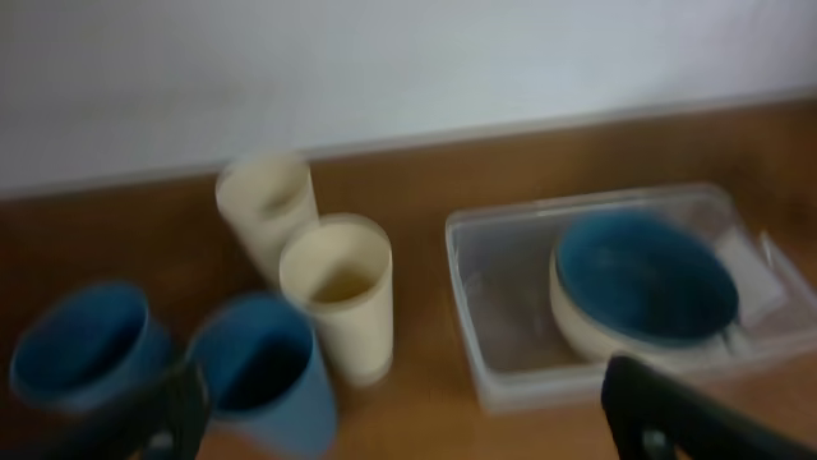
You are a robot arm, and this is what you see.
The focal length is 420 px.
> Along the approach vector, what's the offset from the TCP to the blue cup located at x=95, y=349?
around 18.0 centimeters
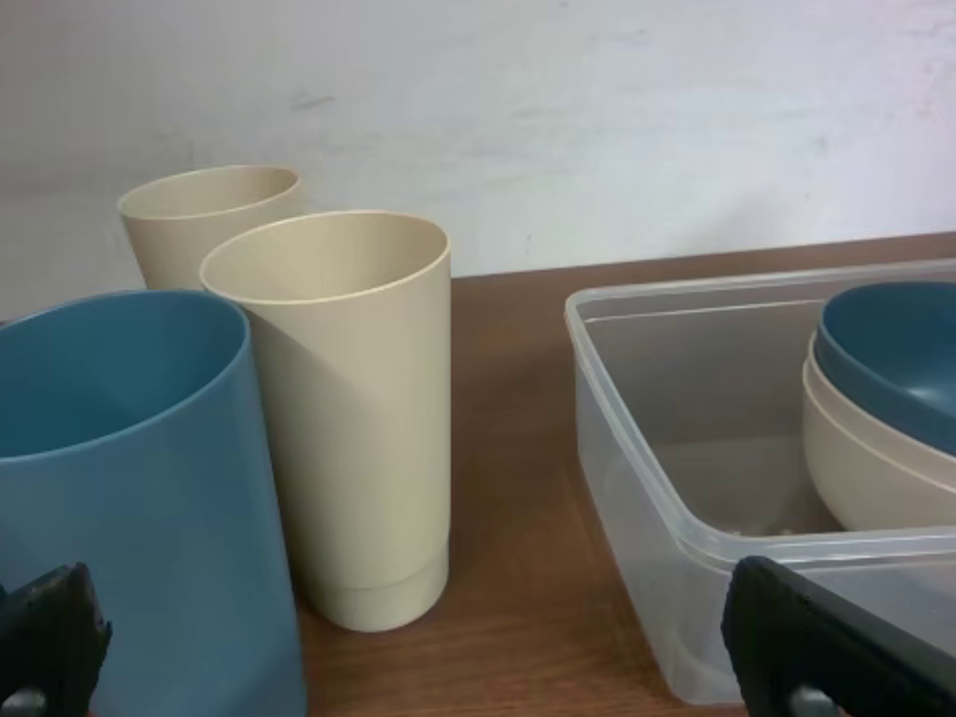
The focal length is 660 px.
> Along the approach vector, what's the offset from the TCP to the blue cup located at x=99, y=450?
around 5.0 centimeters
